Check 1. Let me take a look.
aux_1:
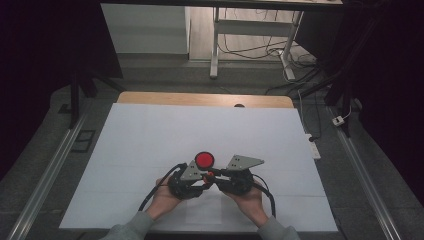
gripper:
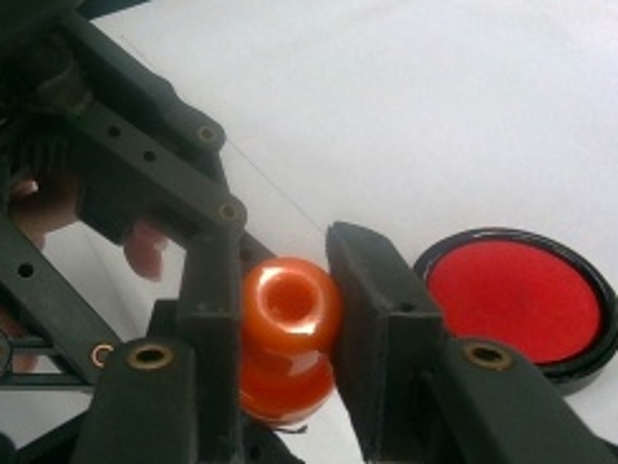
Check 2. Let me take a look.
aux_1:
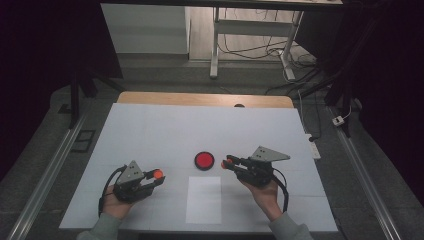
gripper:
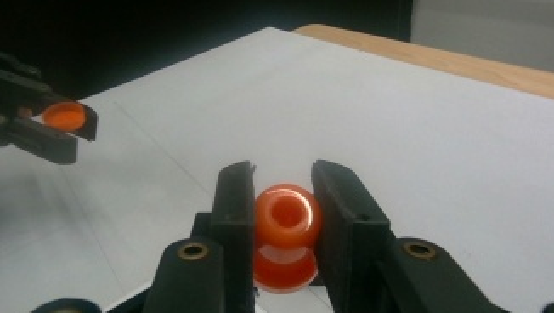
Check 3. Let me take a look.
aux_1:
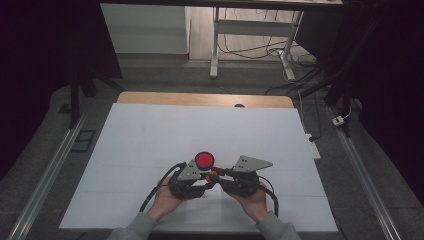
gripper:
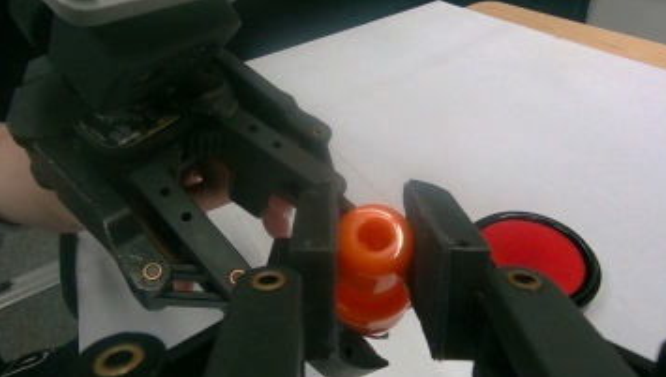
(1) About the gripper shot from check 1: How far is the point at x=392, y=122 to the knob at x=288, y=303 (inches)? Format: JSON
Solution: {"estimate_in": 9.1}
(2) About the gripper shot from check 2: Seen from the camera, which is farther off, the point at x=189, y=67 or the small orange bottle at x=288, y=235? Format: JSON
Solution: {"estimate": "point at x=189, y=67"}
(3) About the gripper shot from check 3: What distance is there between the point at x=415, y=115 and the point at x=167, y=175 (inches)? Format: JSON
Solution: {"estimate_in": 10.7}
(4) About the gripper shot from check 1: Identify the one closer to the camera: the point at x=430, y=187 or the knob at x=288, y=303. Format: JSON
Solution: {"estimate": "knob at x=288, y=303"}
